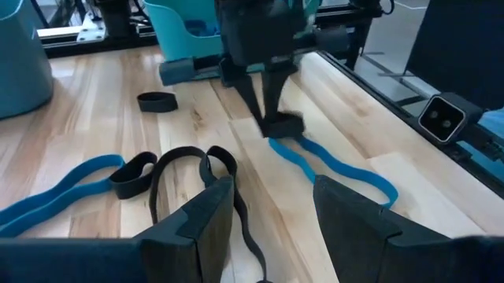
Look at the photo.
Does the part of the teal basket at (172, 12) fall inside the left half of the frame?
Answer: Yes.
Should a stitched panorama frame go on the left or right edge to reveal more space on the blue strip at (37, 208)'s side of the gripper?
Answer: Left.
